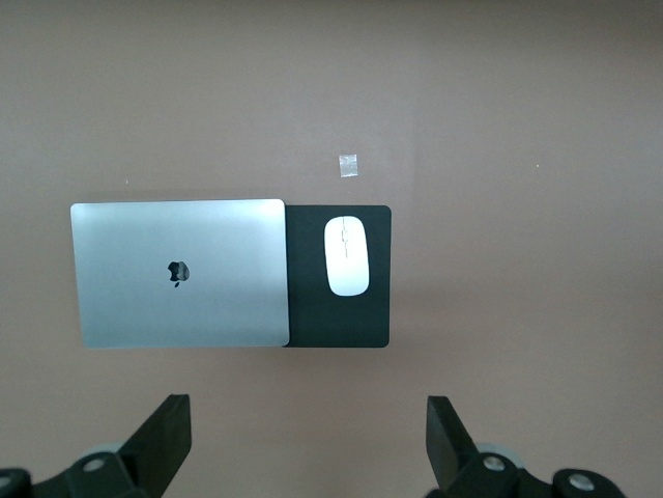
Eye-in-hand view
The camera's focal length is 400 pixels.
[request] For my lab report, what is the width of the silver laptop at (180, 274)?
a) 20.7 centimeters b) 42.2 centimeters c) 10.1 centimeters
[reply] a)
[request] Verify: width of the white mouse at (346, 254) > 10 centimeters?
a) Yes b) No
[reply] b)
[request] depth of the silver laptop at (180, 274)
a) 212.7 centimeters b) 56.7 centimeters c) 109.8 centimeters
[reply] b)
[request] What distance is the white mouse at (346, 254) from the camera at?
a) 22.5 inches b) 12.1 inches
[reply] a)
